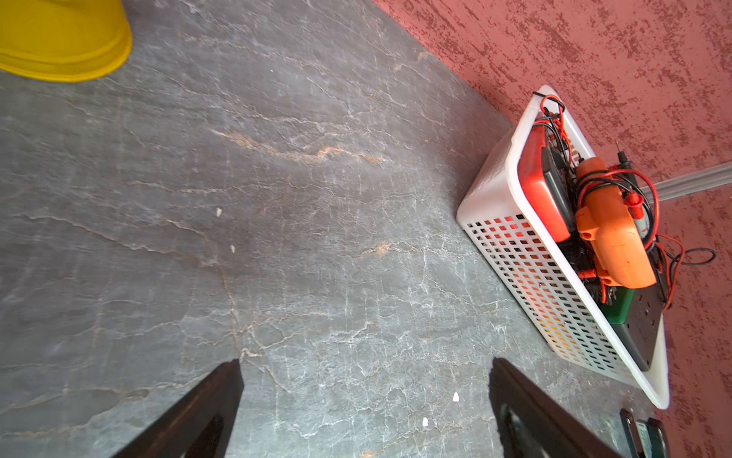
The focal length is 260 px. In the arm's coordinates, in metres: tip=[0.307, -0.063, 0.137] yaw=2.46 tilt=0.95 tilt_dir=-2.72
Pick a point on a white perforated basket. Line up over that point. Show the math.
White perforated basket: pixel (499, 220)
Where the gripper would land: (275, 348)
Gap right in the picture ~ 0.217 m
Gap up in the picture ~ 0.120 m
Picture right, in the arm's axes = (cos(yaw), sin(yaw)) = (cos(2.46), sin(2.46)) = (-0.777, 0.630)
Picture up, in the arm's axes = (-sin(yaw), cos(yaw)) = (-0.630, -0.777)
Move = gap right * picture right + gap up * picture up = 0.217 * (-0.777, 0.630) + 0.120 * (-0.630, -0.777) = (-0.244, 0.043) m
Goal = tip + move = (0.307, -0.063) + (-0.244, 0.043) = (0.063, -0.020) m
Distance to move = sqrt((-0.244)**2 + 0.043**2) = 0.248 m
Already lined up (within 0.02 m)? 0.248 >= 0.02, so no
